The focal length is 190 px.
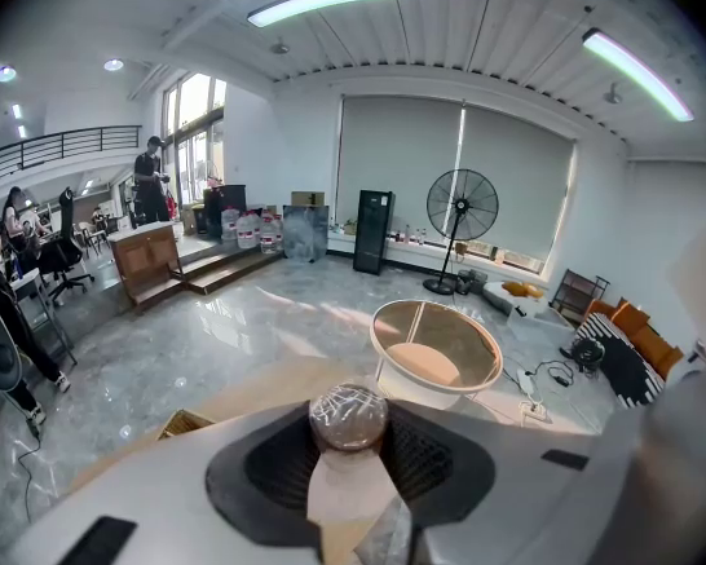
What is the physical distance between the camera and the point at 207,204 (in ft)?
9.392

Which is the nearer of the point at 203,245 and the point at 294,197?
the point at 203,245

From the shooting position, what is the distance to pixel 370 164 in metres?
2.858

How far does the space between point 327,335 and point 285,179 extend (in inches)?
119.17

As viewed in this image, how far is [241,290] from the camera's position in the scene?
200.1cm

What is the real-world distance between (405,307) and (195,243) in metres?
3.310

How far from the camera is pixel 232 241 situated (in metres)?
2.822

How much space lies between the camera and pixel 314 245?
2913 millimetres

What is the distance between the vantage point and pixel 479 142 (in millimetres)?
2277

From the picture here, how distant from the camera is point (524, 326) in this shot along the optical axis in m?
1.645

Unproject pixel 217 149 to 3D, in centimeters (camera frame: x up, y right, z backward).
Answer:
(328.8, -319.0, -368.5)

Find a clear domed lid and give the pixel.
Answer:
(348,415)

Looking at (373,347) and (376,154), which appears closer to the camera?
(373,347)

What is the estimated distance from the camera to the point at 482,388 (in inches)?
22.11

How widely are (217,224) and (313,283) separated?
2.191 metres

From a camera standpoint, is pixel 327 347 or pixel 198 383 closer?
pixel 198 383

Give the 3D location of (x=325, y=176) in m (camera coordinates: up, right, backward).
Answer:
(1.757, -0.447, -3.030)

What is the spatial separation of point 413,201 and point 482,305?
1.808m

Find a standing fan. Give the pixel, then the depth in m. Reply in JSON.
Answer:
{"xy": [460, 208], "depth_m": 2.081}
